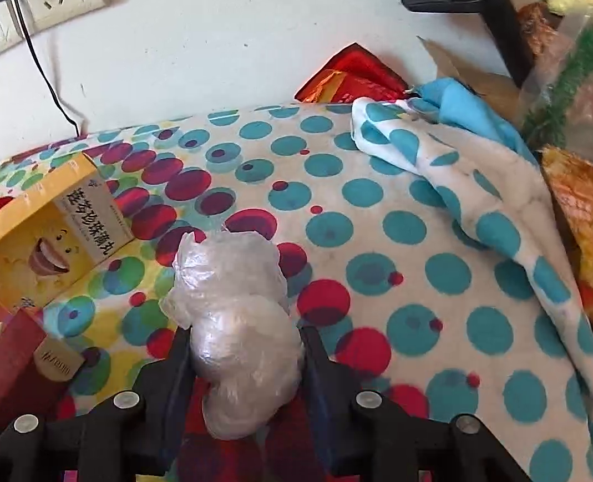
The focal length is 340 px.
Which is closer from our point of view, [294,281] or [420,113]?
[294,281]

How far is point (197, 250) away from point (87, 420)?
63 mm

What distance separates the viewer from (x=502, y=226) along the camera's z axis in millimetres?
137

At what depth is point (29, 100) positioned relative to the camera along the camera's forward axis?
0.744ft

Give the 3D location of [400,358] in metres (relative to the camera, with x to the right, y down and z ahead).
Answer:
(0.043, 0.046, 0.126)

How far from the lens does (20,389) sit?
3.59 inches

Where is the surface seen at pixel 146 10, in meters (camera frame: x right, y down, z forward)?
(-0.106, -0.178, 0.197)

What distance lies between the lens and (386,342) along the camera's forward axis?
0.431 feet

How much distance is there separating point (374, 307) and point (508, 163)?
0.12m

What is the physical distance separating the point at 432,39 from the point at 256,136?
0.17 metres

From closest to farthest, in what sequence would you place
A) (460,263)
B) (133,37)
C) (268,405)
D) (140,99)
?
(268,405) → (460,263) → (133,37) → (140,99)

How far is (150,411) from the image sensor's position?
0.07m

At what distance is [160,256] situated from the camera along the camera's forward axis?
0.17 meters

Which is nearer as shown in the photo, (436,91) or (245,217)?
(245,217)

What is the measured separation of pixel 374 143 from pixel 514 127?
0.352 ft

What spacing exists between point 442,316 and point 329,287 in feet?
0.17

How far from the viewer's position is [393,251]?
163 mm

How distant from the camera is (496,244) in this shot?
0.457 feet

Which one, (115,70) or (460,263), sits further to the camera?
(115,70)

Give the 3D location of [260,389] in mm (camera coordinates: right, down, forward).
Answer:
(-9, 41, 89)

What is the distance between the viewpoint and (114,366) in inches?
4.95

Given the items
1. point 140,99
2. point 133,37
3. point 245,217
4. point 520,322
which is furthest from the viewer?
point 140,99

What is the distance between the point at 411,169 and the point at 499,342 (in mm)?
113
